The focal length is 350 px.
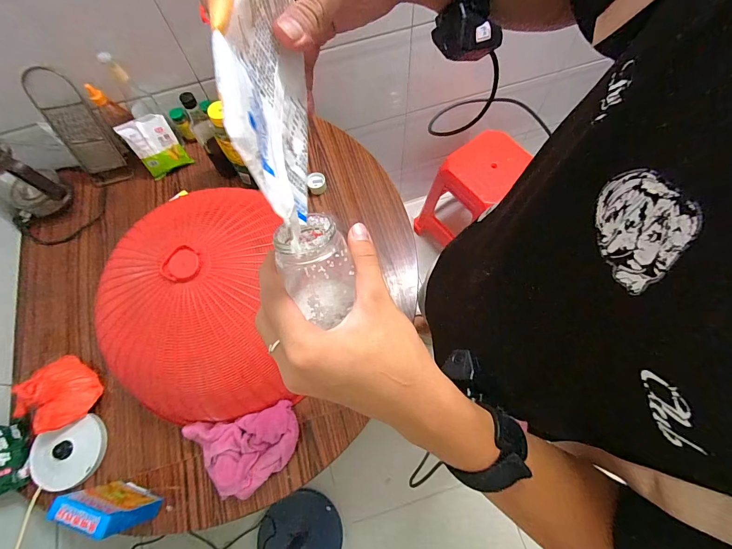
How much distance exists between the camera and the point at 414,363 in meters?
0.236

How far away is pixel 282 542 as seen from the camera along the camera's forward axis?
1.259 meters

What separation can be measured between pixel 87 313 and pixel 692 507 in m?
1.157

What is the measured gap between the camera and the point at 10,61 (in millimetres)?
818

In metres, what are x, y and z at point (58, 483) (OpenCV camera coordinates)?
(-0.639, 0.434, 0.730)

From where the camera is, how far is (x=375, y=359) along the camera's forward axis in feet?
0.748

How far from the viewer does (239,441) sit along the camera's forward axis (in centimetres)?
70.5

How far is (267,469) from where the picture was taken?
706 millimetres

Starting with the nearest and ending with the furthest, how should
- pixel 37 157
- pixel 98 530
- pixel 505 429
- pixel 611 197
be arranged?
pixel 611 197
pixel 505 429
pixel 98 530
pixel 37 157

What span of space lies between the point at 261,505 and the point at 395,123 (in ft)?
4.361

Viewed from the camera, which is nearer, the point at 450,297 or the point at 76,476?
the point at 450,297

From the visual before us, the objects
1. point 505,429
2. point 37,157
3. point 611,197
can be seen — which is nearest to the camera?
point 611,197

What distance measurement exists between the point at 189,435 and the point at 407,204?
1.583 m

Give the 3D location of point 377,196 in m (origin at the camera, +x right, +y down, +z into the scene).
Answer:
(0.033, -0.228, 1.022)

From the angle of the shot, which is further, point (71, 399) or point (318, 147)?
point (318, 147)

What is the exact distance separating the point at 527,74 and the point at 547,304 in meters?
1.358

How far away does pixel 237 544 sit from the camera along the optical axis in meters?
1.365

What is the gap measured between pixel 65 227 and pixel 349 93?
3.212 ft

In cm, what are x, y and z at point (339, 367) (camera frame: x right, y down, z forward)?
(-1.7, 5.9, 22.2)

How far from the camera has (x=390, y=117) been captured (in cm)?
137.7

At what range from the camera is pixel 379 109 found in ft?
4.363

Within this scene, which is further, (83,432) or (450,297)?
(83,432)

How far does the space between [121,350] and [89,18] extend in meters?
0.755
